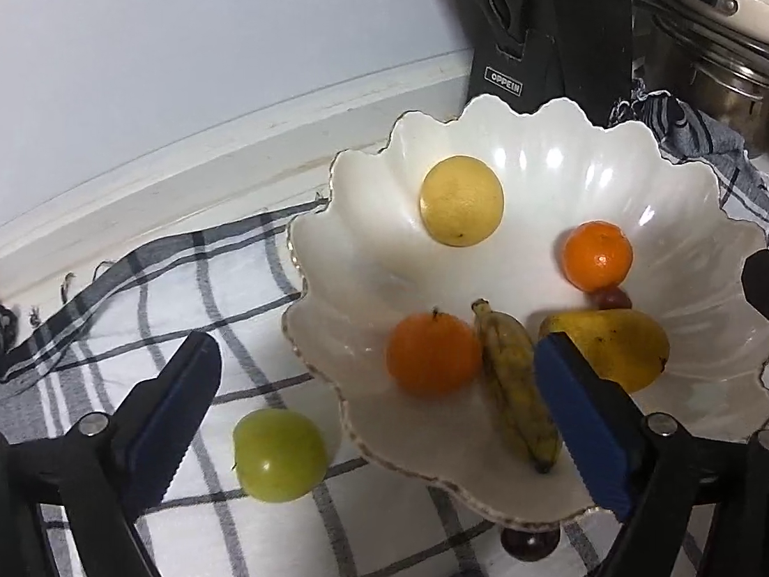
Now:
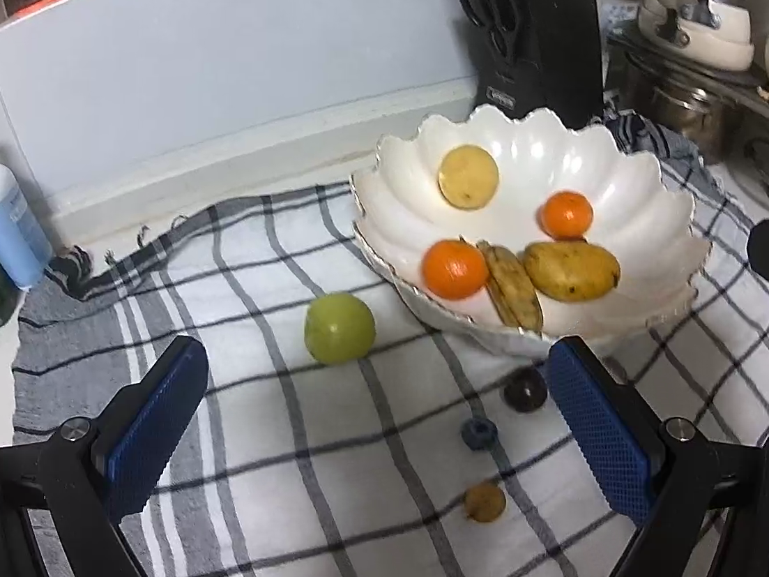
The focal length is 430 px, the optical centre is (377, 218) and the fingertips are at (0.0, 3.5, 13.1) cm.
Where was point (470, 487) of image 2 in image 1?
out of view
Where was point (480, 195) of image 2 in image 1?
[477, 230]
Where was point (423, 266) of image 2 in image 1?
[390, 358]
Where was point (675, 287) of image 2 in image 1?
[737, 357]
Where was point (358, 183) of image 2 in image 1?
[299, 236]
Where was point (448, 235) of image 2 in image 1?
[429, 301]
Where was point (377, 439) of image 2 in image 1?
out of view
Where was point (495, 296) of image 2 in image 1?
[496, 406]
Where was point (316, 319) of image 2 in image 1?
[244, 452]
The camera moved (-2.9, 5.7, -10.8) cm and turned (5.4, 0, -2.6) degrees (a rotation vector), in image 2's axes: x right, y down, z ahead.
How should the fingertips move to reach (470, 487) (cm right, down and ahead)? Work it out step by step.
Same point in image 1: out of view, so can't triangulate
Depth by eye ≈ 20.7 cm
Right of the camera ≈ 5.3 cm
Down from the camera ≈ 15.3 cm
From the fingertips = (right, down, depth) - fingertips = (5.3, 15.3, 20.7) - (0.0, 3.5, 13.1) = (5.3, 11.8, 7.6) cm
Between the fingers? no
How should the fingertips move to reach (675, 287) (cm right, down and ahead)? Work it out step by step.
Same point in image 1: (737, 357)
Lens distortion: too large to triangulate
Depth by eye ≈ 24.7 cm
Right of the camera ≈ 21.0 cm
Down from the camera ≈ 4.8 cm
From the fingertips = (right, down, depth) - fingertips = (21.0, 4.8, 24.7) - (0.0, 3.5, 13.1) = (21.0, 1.3, 11.6) cm
Between the fingers? no
